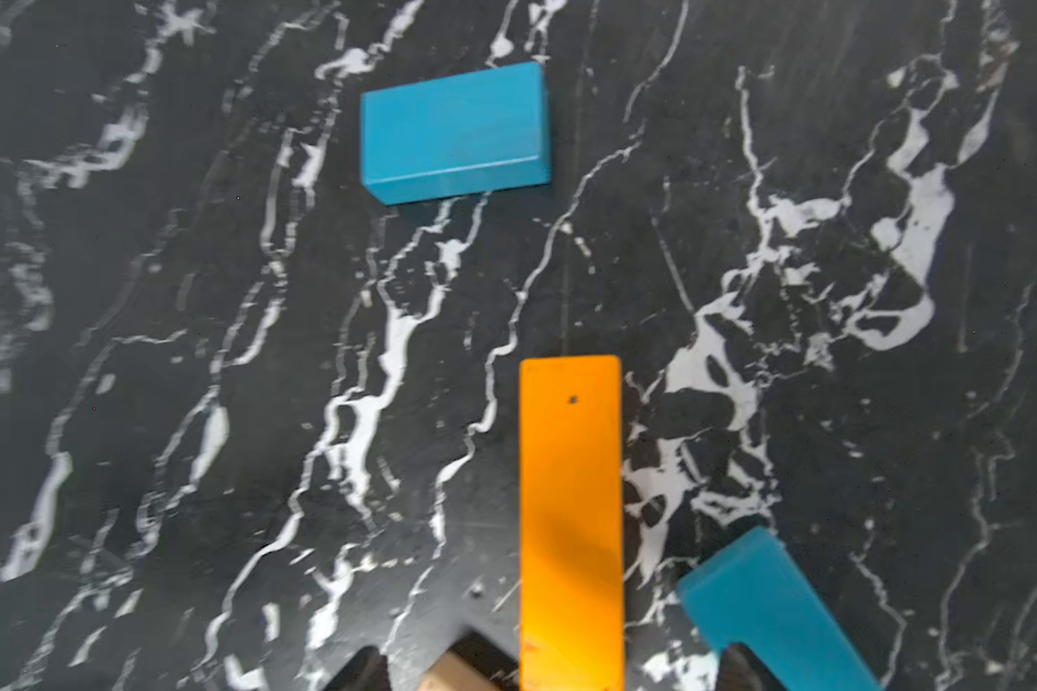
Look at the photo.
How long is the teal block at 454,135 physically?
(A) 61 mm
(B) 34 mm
(A) 61 mm
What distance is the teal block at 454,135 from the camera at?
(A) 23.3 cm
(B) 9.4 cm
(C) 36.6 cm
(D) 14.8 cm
(D) 14.8 cm
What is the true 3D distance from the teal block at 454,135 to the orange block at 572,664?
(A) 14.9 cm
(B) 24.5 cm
(A) 14.9 cm
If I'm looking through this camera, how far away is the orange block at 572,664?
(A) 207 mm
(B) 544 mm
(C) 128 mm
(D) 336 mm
(C) 128 mm
